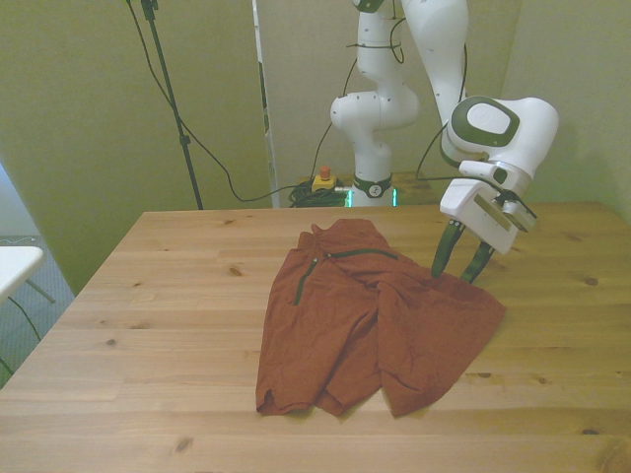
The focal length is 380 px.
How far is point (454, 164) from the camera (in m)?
0.783
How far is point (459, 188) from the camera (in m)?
0.622
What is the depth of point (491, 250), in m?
0.704
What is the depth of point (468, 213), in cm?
63.0
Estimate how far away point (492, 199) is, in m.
0.652
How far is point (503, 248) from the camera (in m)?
0.710
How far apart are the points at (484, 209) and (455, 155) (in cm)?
14.5
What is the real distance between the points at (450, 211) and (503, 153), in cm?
14.4
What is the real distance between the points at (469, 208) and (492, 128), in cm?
14.0
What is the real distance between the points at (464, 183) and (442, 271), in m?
0.150
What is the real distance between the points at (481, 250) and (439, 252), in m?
0.103
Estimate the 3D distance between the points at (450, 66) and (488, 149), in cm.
21.5
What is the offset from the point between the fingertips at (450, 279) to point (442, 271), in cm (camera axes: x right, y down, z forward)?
-2.5, -1.7, -3.5
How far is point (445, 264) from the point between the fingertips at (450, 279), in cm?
5.1
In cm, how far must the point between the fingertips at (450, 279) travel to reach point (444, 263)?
5.4
